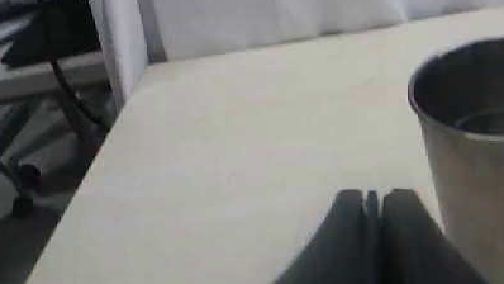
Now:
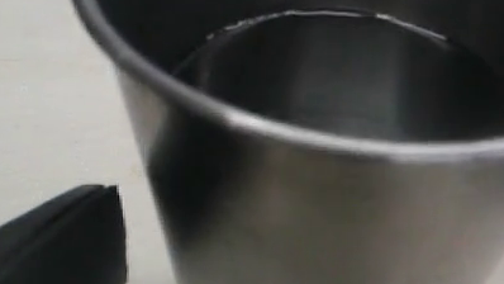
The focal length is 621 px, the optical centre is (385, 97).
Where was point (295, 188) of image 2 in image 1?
[482, 155]
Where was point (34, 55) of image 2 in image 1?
[339, 166]
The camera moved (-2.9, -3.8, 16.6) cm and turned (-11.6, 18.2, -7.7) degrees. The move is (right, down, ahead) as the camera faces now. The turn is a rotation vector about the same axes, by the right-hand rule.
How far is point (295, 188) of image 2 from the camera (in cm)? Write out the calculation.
Match in image 1: (482, 155)
Lens distortion: small
With the camera's turn undone = (482, 155) rotated by (11.6, -18.2, 7.7) degrees = (283, 27)
Parallax in y = 27 - 188 = -161 px
Pixels from centre = 27 - 97 = -70 px
Depth = (focal length * move down - pixels from centre * move ahead) / parallax = (621 * (-3.8) - (-70) * 16.6) / (-161) = (-2359.8 - (-1162)) / (-161) = -1197.8 / (-161) = 7.4 cm
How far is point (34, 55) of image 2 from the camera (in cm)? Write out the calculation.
Match in image 1: (339, 166)
Lens distortion: too large to triangulate
Depth by eye ~ 27.9 cm
